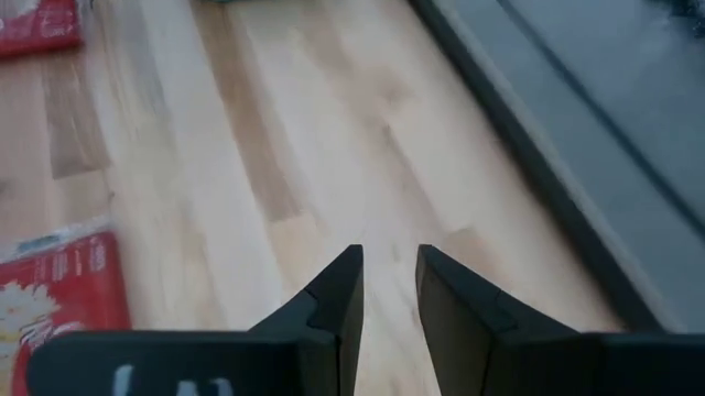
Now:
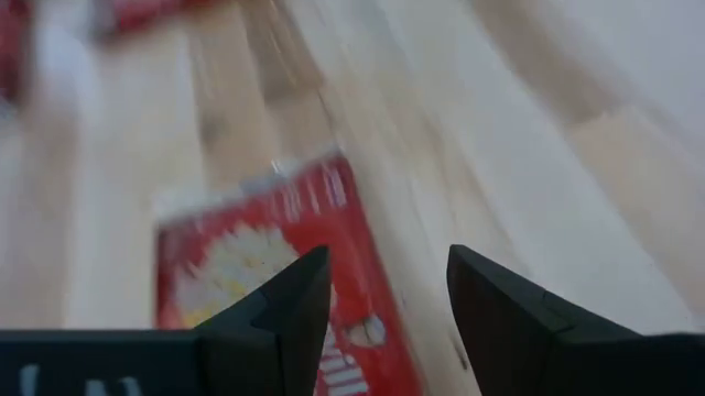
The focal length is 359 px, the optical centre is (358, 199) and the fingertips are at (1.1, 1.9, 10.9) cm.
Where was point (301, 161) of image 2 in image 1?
[78, 227]
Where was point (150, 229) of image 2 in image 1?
out of view
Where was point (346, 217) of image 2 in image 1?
[104, 281]
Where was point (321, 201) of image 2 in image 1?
[84, 266]
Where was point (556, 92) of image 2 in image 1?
[269, 197]
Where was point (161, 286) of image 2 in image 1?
out of view
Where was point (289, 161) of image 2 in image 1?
[67, 226]
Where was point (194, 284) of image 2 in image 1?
out of view
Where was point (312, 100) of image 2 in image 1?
[97, 177]
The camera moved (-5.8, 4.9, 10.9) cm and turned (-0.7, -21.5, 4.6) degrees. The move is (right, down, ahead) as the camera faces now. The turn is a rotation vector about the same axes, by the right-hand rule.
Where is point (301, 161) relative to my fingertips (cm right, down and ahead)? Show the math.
In image 1: (78, 227)
Lens distortion: small
Corrected for the turn = (78, 227) rotated by (0.7, 21.5, -4.6) degrees = (254, 232)
Disparity in y = 232 − 161 = 71 px
Pixels from centre = 232 − 199 = 33 px
Depth = (focal length × move down − pixels from centre × move ahead) ÷ disparity = (359 × 4.9 − 33 × 10.9) ÷ 71 = (1759.1 − 359.7) ÷ 71 = 1399.4 ÷ 71 = 19.7 cm
Right of the camera = (x − centre x) × depth ÷ focal length = (301 − 358) × 19.7 ÷ 359 = -3.1 cm
Down from the camera = (y − centre y) × depth ÷ focal length = (161 − 199) × 19.7 ÷ 359 = -2.1 cm
Offset = (right, down, depth) − fingertips = (-3.1, -2.1, 19.7) − (1.1, 1.9, 10.9) = (-4.2, -4.0, 8.8) cm
Between the fingers? no
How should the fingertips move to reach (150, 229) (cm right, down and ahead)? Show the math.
In image 1: out of view, so can't triangulate
Depth ≈ 19.4 cm
Right of the camera = (x − centre x) × depth ÷ focal length = (150 − 358) × 19.4 ÷ 359 = -11.2 cm
Down from the camera = (y − centre y) × depth ÷ focal length = (229 − 199) × 19.4 ÷ 359 = 1.6 cm
Offset = (right, down, depth) − fingertips = (-11.2, 1.6, 19.4) − (1.1, 1.9, 10.9) = (-12.3, -0.3, 8.5) cm
Between the fingers? no
